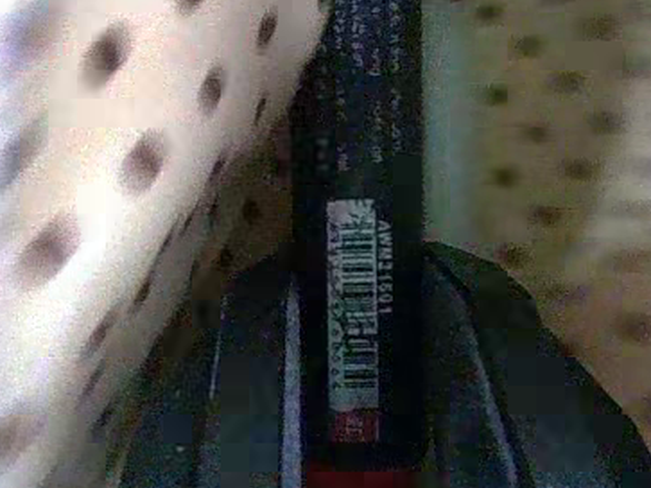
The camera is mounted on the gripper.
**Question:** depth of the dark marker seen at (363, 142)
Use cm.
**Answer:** 8.8 centimeters

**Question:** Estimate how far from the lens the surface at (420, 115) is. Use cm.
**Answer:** 9.0 centimeters

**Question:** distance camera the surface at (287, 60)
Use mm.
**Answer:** 84 millimeters

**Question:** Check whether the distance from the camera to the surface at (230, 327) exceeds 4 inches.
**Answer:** no

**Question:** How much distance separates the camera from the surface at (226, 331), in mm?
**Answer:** 74 millimeters

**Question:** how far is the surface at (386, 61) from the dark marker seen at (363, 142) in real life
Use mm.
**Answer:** 10 millimeters

